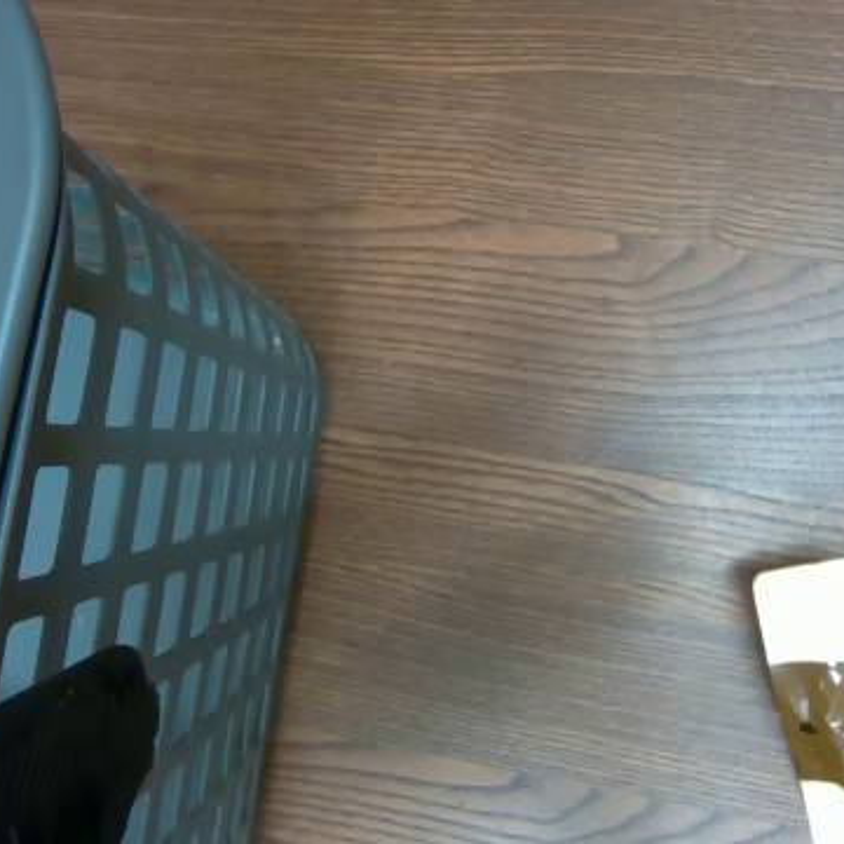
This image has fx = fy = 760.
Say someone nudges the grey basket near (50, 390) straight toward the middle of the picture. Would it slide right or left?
Right.
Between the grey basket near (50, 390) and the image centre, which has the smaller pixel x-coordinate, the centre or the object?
The object.
